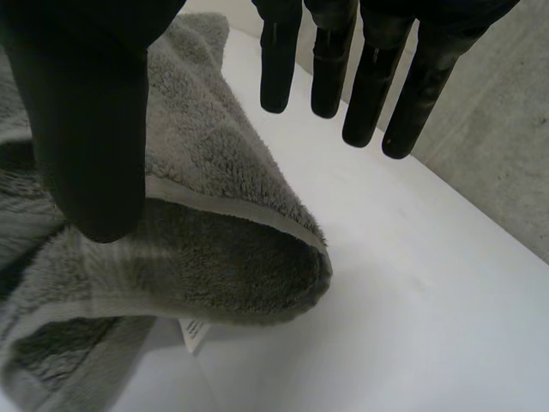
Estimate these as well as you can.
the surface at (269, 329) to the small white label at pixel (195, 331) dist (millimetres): 40
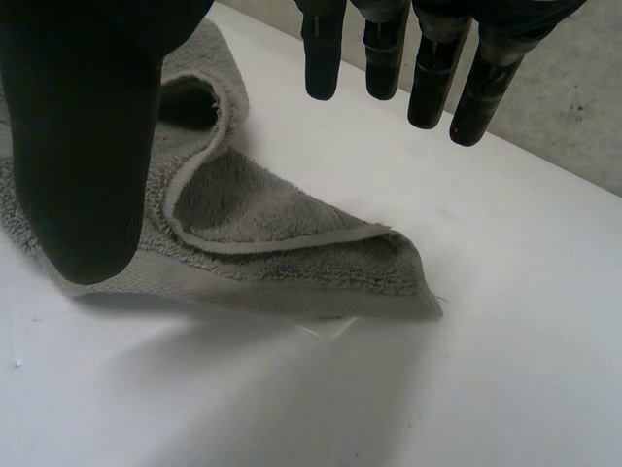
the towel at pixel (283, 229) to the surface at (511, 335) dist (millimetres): 139
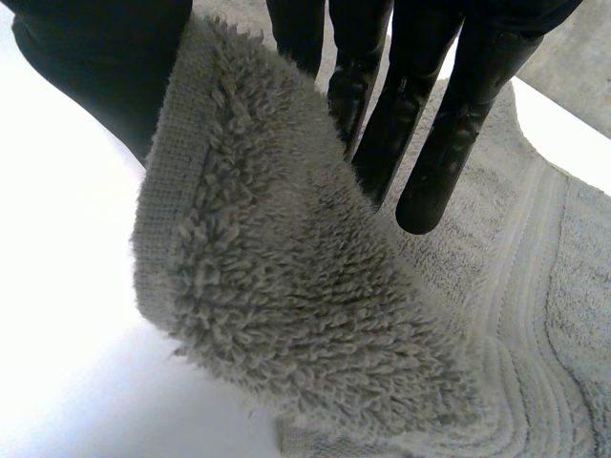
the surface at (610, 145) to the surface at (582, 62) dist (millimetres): 128
